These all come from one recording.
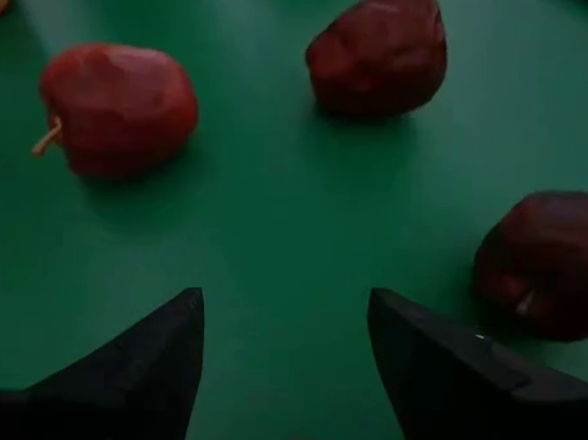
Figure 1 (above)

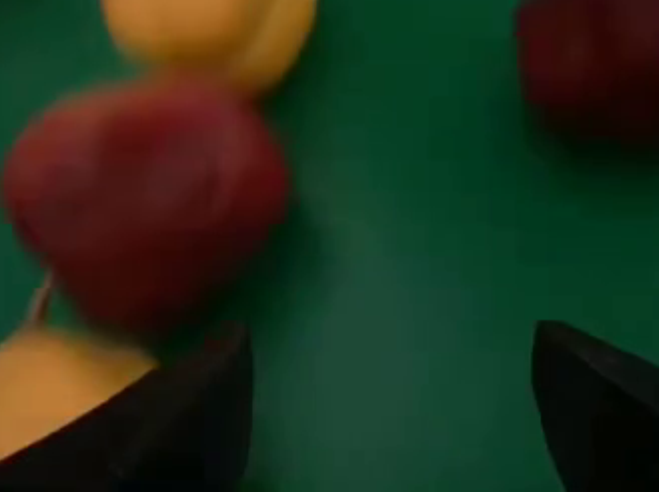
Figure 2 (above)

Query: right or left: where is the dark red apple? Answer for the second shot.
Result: left
